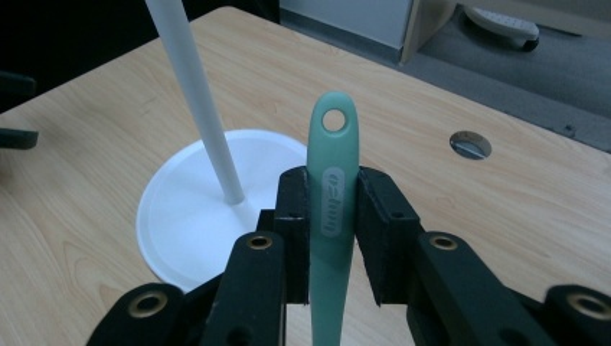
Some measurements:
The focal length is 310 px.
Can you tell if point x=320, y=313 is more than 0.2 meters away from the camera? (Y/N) N
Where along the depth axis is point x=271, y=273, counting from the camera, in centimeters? 6.0 centimeters
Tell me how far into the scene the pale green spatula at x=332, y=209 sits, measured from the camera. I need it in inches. 4.2 inches
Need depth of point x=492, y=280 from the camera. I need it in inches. 2.3 inches
